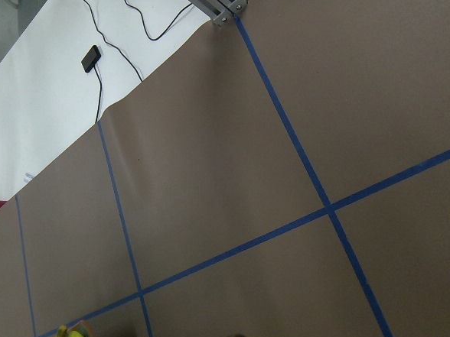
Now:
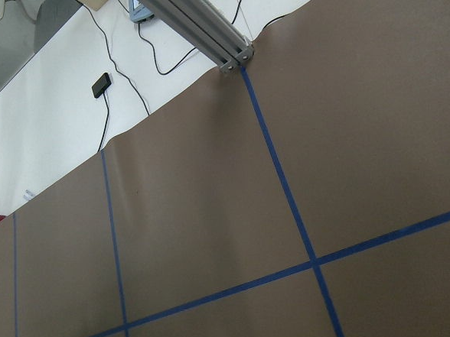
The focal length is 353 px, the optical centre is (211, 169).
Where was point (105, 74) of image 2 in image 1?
[94, 47]
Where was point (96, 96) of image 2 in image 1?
[86, 71]
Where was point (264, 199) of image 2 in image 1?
[271, 151]
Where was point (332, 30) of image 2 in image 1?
out of view
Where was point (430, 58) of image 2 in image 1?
out of view
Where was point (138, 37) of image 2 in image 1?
[124, 5]
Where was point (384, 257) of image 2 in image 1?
[400, 193]
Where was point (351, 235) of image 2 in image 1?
[364, 176]
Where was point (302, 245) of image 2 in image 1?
[314, 192]
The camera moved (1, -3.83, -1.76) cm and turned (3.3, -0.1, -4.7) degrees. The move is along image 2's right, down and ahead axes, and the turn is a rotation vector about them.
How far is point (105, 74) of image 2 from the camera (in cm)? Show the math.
Match in image 1: (94, 47)
Lens distortion: small
With the camera's turn undone = (94, 47) rotated by (-3.3, 0.1, 4.7) degrees = (106, 60)
Shift in y = 60 - 74 = -14 px
Pixels from centre = 60 - 169 = -109 px
Depth = (focal length * move down - pixels from centre * move ahead) / shift = (353 * (-3.83) - (-109) * (-1.76)) / (-14) = (-1351.99 - 191.84) / (-14) = -1543.83 / (-14) = 110.3 cm
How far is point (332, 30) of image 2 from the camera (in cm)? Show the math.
Match in image 1: out of view, so can't triangulate
Estimated depth ≈ 56.1 cm
